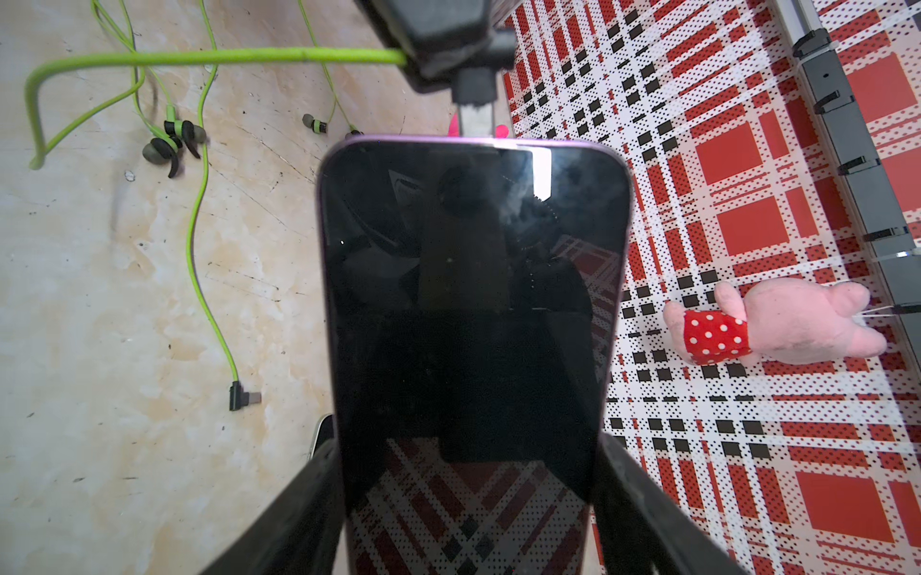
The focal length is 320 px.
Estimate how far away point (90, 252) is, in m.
0.21
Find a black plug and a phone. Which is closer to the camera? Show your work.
Black plug: at (241, 398), depth ≈ 25.2 cm
Phone: at (475, 234), depth ≈ 7.4 cm
Compare the depths: 7.4 < 25.2
Closer to the camera: phone
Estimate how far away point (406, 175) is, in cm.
7.3
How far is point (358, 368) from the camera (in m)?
0.08
